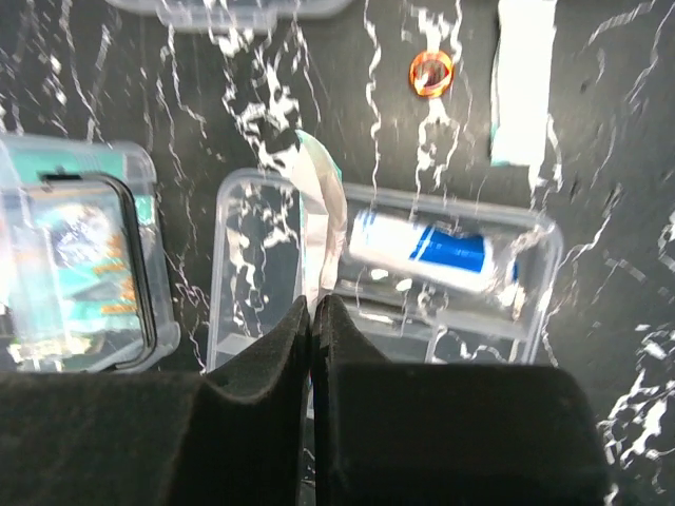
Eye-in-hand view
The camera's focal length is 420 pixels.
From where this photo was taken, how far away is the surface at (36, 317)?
256 millimetres

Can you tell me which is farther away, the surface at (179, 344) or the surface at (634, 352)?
the surface at (179, 344)

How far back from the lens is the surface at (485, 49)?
238 millimetres

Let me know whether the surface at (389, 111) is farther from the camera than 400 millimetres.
nope

